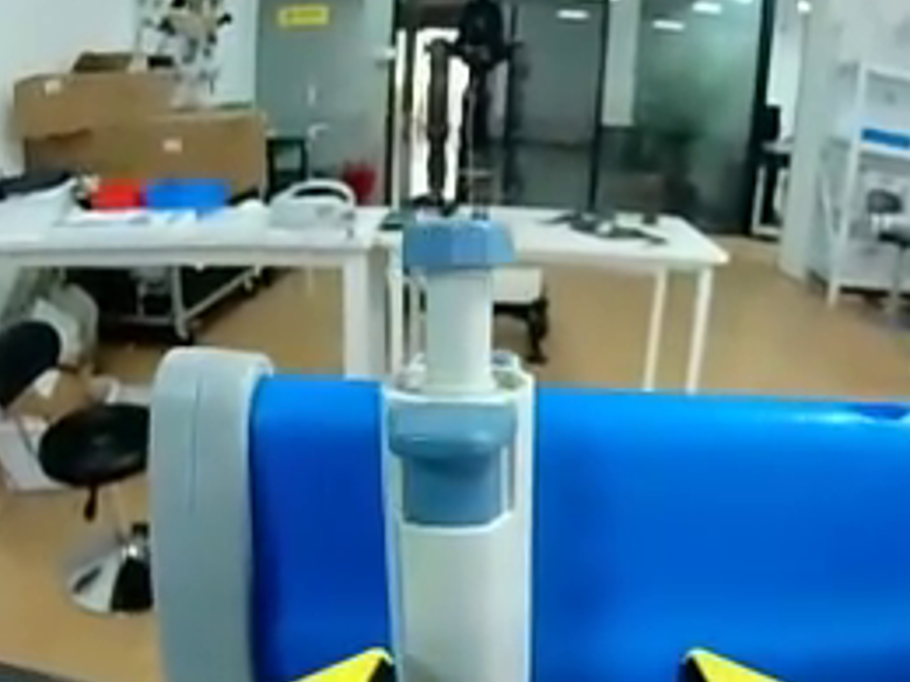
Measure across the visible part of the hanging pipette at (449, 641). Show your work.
Physical span ≈ 2.3 cm
Edge pixels: (393, 641), (530, 641)
Apparent span = 530 − 393 = 137 px
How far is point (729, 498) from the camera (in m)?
0.14
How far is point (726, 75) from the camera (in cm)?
530.8
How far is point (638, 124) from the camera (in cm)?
546.1
